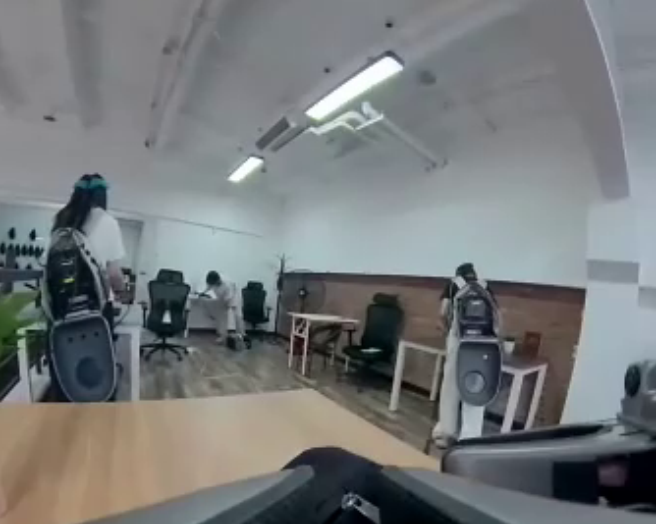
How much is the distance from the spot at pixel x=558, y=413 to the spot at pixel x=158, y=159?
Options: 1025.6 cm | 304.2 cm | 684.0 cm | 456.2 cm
684.0 cm
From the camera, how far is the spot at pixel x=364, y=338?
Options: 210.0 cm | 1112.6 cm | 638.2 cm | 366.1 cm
366.1 cm
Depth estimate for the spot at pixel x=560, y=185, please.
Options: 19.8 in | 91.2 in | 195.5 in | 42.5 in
91.2 in
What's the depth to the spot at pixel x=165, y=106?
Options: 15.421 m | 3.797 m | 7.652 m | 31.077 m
3.797 m
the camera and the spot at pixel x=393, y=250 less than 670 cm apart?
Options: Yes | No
Yes
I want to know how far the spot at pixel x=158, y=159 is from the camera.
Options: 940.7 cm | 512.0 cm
512.0 cm
